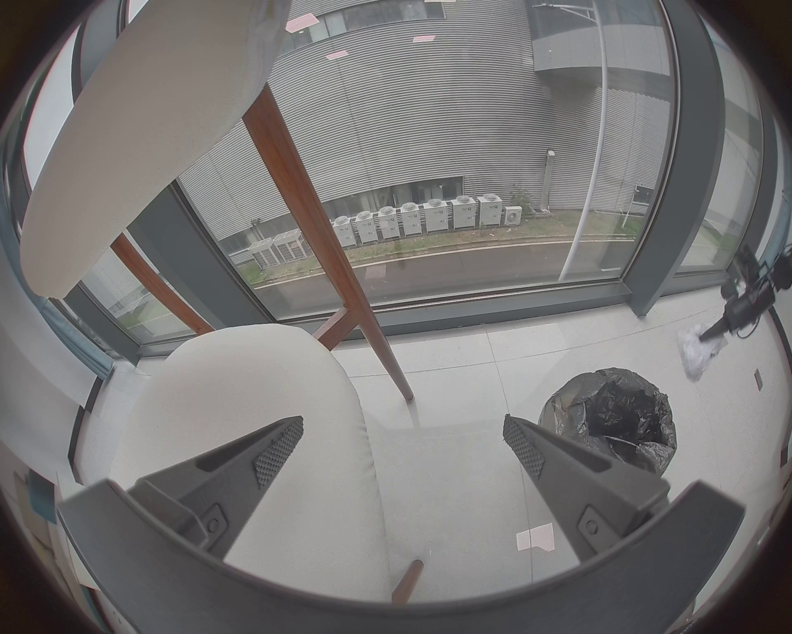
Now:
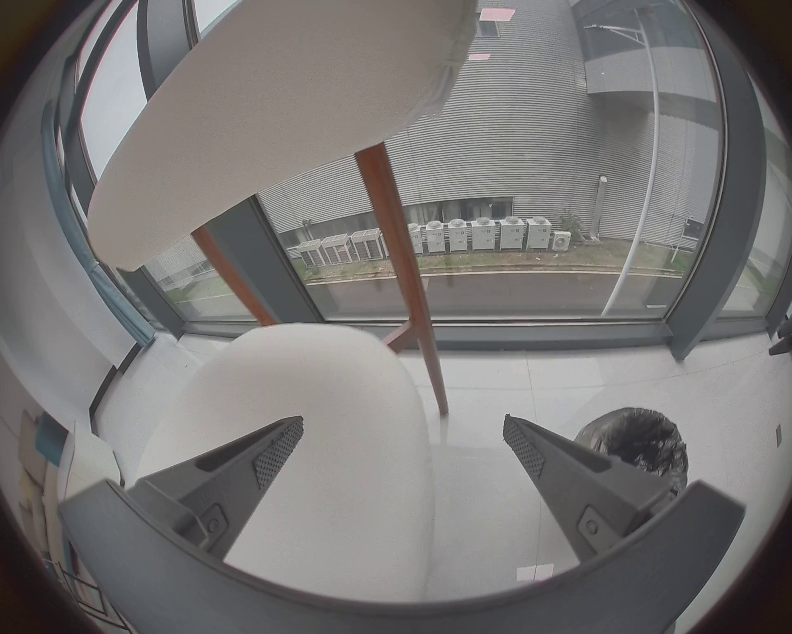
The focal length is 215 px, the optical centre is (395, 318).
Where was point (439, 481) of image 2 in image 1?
[415, 469]
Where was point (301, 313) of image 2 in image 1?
[250, 317]
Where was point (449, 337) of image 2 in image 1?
[409, 320]
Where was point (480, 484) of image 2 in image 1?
[458, 465]
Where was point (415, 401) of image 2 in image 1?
[347, 398]
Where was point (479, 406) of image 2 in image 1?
[444, 386]
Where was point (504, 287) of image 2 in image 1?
[454, 262]
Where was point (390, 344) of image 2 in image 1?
[322, 337]
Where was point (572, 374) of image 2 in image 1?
[534, 341]
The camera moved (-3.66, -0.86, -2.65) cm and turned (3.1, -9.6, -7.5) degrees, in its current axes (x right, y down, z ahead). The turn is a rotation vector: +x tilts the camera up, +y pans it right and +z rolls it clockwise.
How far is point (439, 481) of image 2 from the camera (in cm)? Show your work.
In image 1: (415, 469)
Lens distortion: too large to triangulate
Depth by eye ≈ 44.8 cm
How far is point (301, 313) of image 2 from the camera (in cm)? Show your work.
In image 1: (250, 317)
Lens distortion: too large to triangulate
Depth by eye ≈ 76.9 cm
